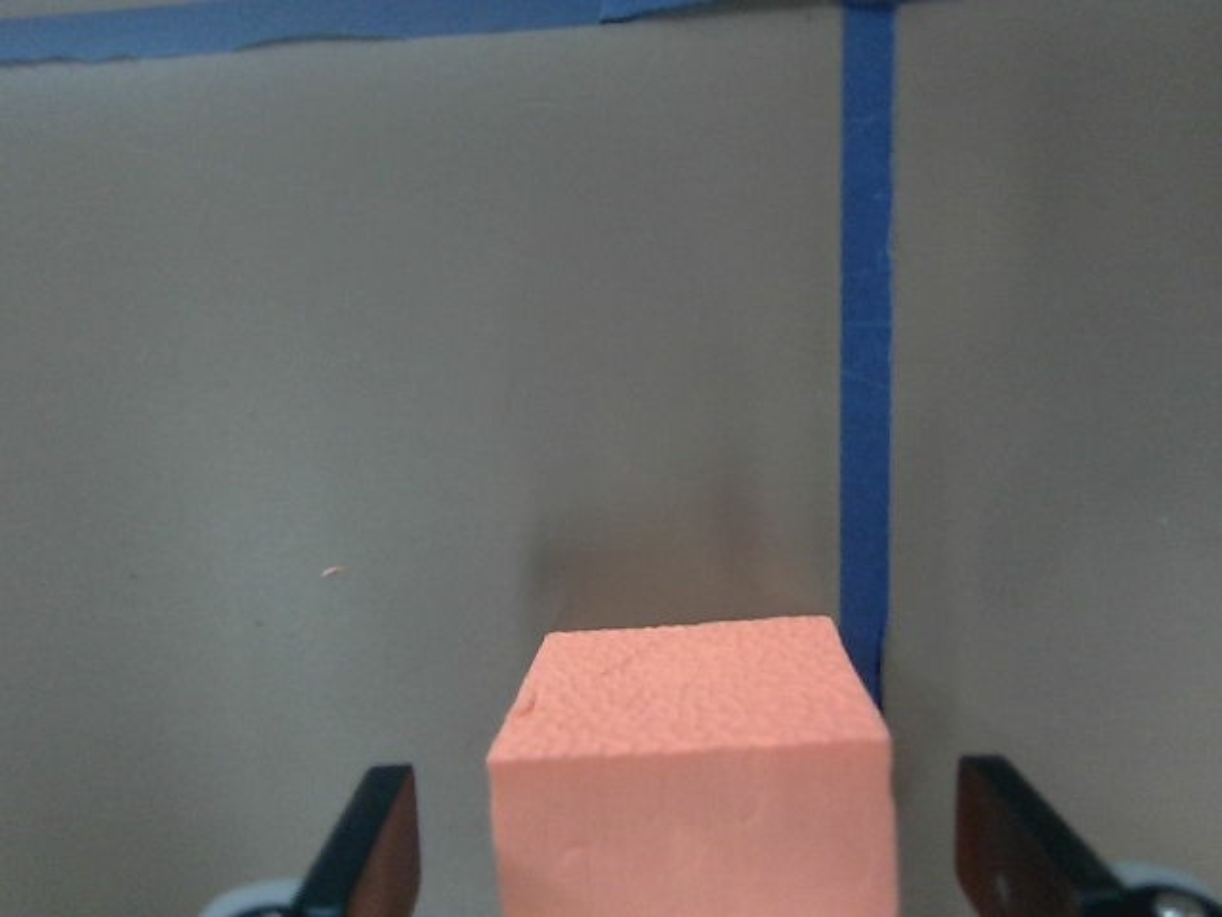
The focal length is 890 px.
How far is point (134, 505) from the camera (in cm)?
18.9
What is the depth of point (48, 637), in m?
0.20
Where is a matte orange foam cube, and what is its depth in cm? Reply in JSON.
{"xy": [684, 772], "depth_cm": 12.5}
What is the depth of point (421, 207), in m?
0.18
